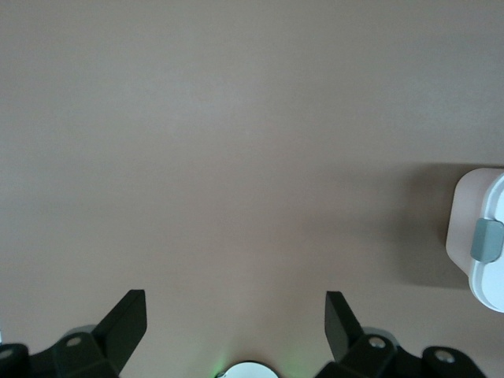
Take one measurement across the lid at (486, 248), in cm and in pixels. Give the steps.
True span: about 18.2 cm
Endpoints: (486, 191), (486, 305)
Span in pixels = 305 - 191 = 114 px
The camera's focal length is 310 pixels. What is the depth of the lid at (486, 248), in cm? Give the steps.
Depth = focal length * true span / span in pixels = 310 * 18.2 / 114 = 49.5 cm
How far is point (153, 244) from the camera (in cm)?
67.9
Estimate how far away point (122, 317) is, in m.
0.125
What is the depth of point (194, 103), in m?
0.608
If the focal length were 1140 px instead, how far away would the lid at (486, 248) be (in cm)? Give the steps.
Depth = focal length * true span / span in pixels = 1140 * 18.2 / 114 = 182.0 cm
